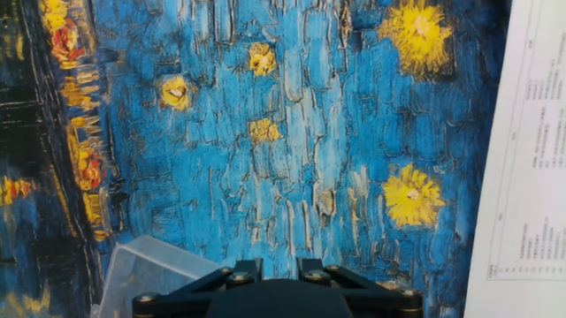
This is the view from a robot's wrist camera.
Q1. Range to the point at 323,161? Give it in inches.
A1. approximately 12.3 inches

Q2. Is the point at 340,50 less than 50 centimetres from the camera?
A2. yes

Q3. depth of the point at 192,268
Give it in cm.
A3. approximately 29.7 centimetres

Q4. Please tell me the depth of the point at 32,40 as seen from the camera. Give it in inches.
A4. approximately 12.2 inches

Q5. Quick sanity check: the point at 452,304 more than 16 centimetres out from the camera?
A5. yes

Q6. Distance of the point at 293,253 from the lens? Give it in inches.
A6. approximately 12.7 inches

